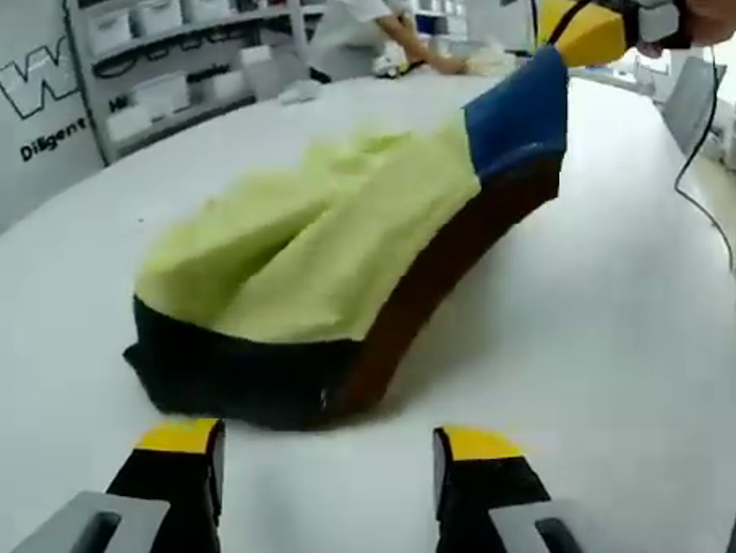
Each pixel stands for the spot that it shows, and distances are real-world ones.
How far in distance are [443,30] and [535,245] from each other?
4.740 meters

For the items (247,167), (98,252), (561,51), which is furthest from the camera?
(247,167)

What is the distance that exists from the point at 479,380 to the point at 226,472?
12.9 cm

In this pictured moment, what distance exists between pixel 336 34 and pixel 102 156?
1885mm

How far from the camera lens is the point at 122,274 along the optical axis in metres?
0.268

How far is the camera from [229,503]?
0.386 feet

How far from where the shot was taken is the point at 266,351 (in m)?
0.148

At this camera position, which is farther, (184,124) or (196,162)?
(184,124)

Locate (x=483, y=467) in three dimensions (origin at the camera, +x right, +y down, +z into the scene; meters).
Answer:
(0.032, 0.051, 0.079)

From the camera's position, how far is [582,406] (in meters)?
0.138

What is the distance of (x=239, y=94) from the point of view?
2.000 metres

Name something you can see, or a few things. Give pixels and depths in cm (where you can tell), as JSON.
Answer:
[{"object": "cable", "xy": [694, 154]}, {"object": "yellow-green garment", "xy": [326, 237]}, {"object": "round white table", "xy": [587, 375], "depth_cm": 15.1}, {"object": "person", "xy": [367, 17], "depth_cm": 109.4}]

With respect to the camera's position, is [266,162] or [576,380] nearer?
[576,380]

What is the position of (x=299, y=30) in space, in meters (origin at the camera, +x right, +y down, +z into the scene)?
(-0.451, -1.794, 2.000)

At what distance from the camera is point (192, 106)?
1.874 m

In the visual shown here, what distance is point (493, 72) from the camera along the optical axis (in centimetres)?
113.9

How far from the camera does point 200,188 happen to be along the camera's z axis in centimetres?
41.2

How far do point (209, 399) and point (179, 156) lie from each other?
24.24 inches
